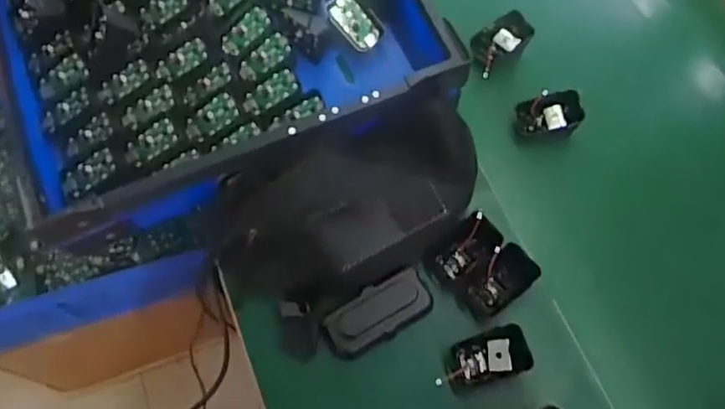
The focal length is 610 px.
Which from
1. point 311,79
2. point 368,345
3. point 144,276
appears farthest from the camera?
point 144,276

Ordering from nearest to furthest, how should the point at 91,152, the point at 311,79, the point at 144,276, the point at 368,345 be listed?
1. the point at 368,345
2. the point at 91,152
3. the point at 311,79
4. the point at 144,276

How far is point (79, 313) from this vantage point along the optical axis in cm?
94.1

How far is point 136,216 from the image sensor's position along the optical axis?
0.602 metres

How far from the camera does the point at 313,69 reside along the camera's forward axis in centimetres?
71.4

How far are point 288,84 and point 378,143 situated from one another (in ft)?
0.461

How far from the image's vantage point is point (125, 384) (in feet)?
4.013

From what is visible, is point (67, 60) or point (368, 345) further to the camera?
point (67, 60)

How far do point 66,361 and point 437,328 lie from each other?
923 millimetres

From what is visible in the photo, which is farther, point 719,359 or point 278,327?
point 719,359

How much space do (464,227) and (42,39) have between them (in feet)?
1.741

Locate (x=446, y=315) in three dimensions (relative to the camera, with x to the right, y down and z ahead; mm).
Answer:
(82, 108, 594)

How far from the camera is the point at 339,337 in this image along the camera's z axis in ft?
1.896

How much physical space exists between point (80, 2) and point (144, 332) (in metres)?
0.710

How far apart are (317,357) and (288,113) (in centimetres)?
25.7

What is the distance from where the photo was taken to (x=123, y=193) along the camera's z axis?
57.3 centimetres

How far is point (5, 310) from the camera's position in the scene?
0.869m

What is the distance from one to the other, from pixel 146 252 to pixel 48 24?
33.4 cm

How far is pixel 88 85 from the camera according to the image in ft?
2.207

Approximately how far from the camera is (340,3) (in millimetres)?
705

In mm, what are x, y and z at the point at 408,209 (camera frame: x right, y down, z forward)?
(44, 5, 584)

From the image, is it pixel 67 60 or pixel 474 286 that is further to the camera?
pixel 67 60

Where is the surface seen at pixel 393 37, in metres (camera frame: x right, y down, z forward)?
(0.036, -0.194, 0.710)
